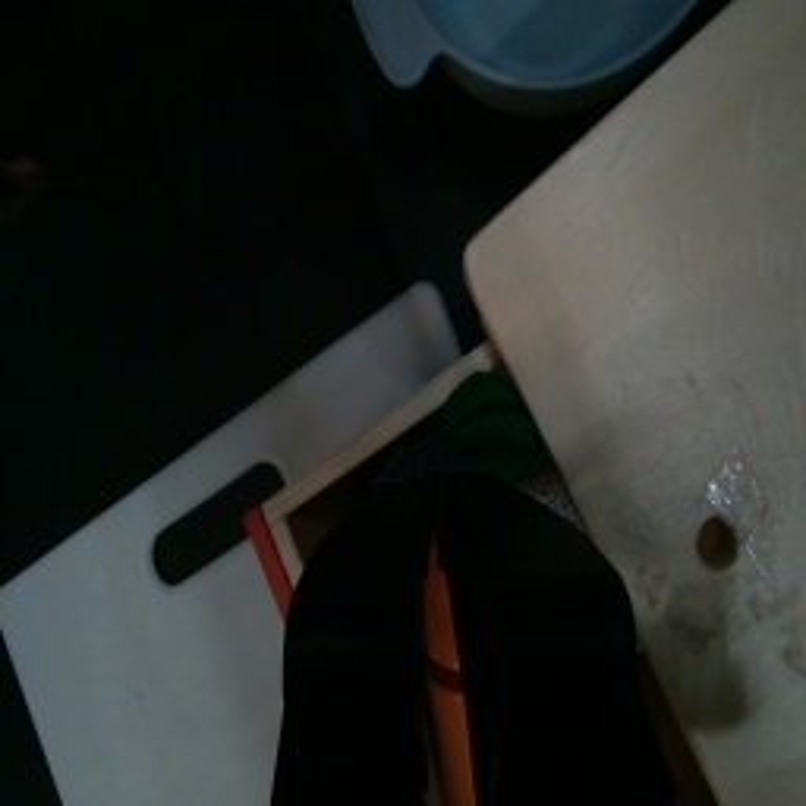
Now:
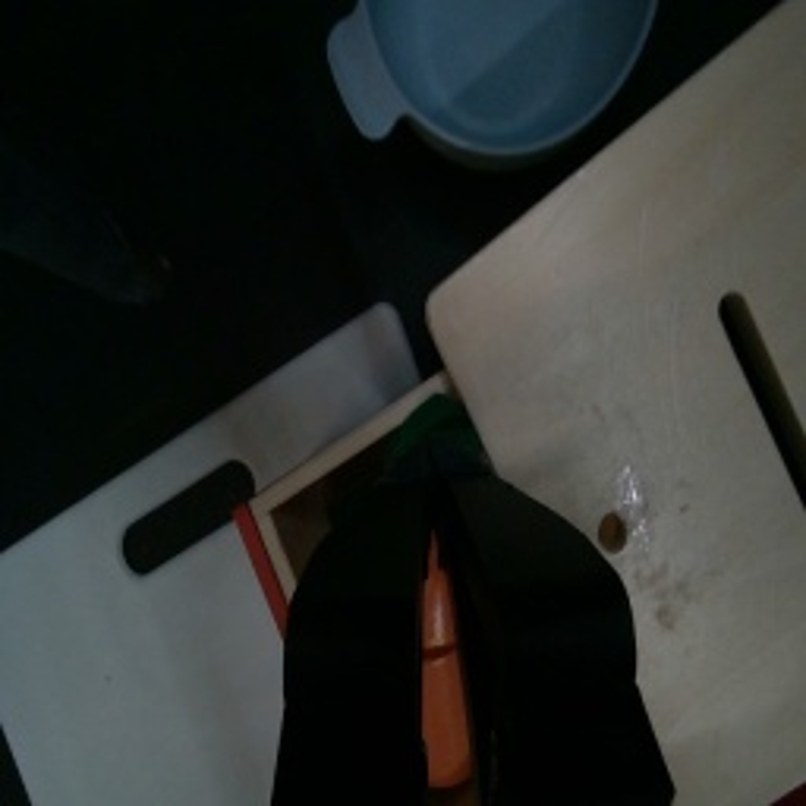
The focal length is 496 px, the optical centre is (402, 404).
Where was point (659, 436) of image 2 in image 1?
[782, 412]
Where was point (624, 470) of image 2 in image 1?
[733, 460]
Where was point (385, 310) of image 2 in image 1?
[425, 289]
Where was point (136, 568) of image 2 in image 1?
[167, 578]
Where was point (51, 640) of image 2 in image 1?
[85, 652]
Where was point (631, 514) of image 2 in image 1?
[743, 519]
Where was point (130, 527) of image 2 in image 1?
[160, 535]
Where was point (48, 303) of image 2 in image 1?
[78, 304]
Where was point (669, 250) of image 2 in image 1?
[792, 159]
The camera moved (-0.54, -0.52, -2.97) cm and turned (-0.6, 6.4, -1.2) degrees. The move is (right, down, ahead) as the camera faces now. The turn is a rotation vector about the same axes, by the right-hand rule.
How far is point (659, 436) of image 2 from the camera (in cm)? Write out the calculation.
Match in image 1: (782, 412)
Lens distortion: small
With the camera's turn undone = (782, 412) rotated by (0.6, -6.4, 1.2) degrees = (700, 413)
Disparity in x = 700 - 659 = 41 px
Pixels from centre = 700 - 402 = 298 px
Depth = (focal length * move right - pixels from centre * move ahead) / disparity = (496 * (-0.54) - 298 * (-2.97)) / 41 = (-267.84 - (-885.06)) / 41 = 617.22 / 41 = 15.1 cm
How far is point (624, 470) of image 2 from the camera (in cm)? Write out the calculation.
Match in image 1: (733, 460)
Lens distortion: small, but non-square pixels can throw off triangulation
Depth: about 14.6 cm
